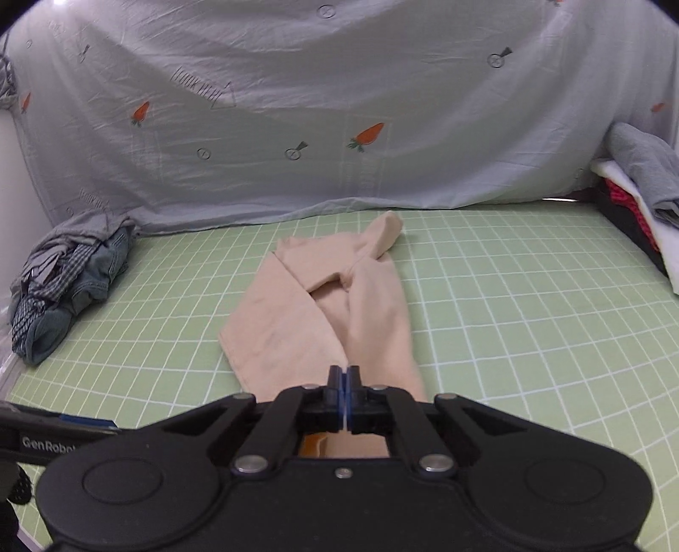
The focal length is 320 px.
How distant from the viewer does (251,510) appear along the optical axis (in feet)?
0.139

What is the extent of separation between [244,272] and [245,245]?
92 mm

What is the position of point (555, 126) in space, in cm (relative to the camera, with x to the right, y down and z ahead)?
(37.4, -30.4, 41.9)

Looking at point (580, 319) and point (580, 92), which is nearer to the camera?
point (580, 319)

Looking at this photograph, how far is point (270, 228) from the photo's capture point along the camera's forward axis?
0.574 m

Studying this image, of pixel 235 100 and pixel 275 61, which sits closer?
pixel 275 61

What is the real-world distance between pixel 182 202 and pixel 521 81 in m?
0.720

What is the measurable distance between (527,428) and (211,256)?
542 millimetres

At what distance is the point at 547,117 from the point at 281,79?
469mm

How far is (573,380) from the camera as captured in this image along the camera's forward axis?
24.4 cm

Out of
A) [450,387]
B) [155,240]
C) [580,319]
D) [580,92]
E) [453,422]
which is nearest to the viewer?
[453,422]

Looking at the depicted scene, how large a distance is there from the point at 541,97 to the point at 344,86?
13.64 inches

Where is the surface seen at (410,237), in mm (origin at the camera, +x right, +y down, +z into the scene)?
(98, -90, 485)

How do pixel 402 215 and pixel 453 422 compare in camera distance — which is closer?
pixel 453 422

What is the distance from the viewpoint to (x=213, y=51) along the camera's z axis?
0.383 m

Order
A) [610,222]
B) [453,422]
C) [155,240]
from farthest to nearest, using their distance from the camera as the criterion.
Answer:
[155,240] > [610,222] > [453,422]

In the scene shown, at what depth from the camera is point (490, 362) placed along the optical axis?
280 millimetres

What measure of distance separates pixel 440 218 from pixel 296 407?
0.512 meters

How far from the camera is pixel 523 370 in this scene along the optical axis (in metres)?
0.265

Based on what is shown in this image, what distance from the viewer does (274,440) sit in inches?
2.52

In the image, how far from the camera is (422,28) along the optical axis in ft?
1.159

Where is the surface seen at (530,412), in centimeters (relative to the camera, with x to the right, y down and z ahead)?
(15.9, 10.2, 23.0)

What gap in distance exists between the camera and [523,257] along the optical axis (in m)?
0.412
